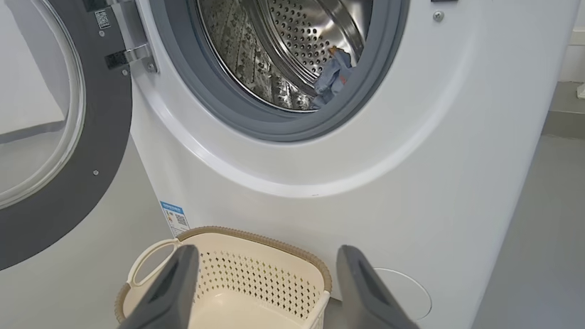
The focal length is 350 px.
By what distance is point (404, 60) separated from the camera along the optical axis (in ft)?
1.164

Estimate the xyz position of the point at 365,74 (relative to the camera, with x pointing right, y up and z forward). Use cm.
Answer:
(7.3, 9.0, 37.4)

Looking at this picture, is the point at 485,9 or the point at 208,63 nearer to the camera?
the point at 485,9

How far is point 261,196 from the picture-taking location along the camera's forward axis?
0.517 m

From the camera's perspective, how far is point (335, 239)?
19.33 inches

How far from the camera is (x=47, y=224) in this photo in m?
0.429

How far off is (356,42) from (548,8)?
1.419ft

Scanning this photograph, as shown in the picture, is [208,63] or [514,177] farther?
[208,63]

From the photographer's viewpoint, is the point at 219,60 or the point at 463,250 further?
the point at 219,60

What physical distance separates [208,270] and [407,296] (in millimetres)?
329

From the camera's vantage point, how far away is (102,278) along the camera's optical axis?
66.3 cm

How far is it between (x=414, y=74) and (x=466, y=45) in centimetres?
4.9

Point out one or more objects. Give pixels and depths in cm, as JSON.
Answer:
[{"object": "clothes", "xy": [335, 75], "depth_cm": 53.4}, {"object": "basket", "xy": [227, 314], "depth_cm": 57.0}]

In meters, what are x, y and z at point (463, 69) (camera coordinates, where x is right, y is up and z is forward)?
(0.148, 0.082, 0.328)

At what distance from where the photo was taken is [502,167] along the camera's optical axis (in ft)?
1.126

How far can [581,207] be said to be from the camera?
2.417 ft

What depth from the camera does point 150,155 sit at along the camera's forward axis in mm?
598

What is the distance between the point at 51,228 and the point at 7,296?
1.278ft
